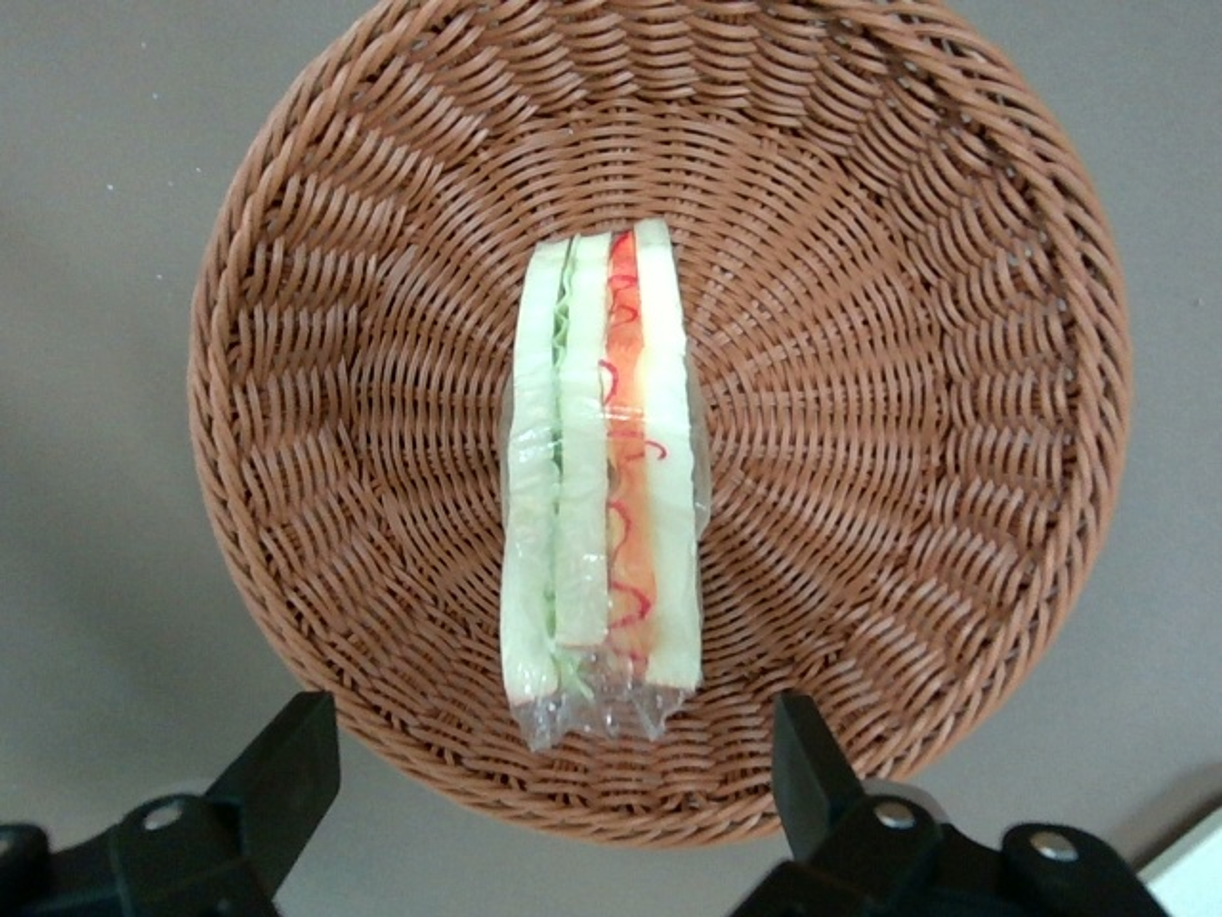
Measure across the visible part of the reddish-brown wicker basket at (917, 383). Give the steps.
True size ~ 29.2 cm
Edges: (189, 423), (1127, 423)
Apparent size = 1127 - 189 = 938 px
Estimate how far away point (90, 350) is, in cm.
29.4
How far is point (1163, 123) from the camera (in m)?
0.251
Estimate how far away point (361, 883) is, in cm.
33.7
